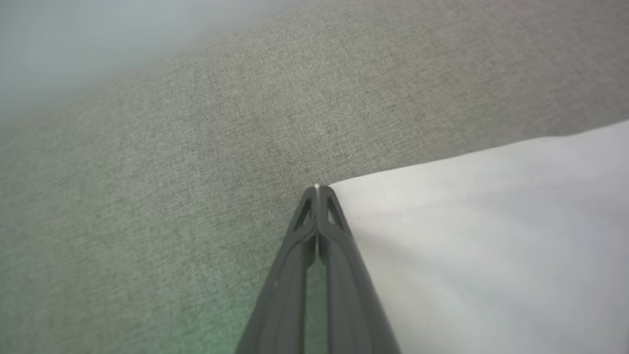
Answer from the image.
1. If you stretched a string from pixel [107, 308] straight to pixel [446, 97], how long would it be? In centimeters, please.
They're about 16.8 centimeters apart.
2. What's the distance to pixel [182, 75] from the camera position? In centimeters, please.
About 12.3 centimeters.
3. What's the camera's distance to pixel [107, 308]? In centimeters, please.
Maybe 9.0 centimeters.
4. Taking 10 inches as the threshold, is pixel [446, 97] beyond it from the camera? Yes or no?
no
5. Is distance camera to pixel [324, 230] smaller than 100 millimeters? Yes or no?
yes
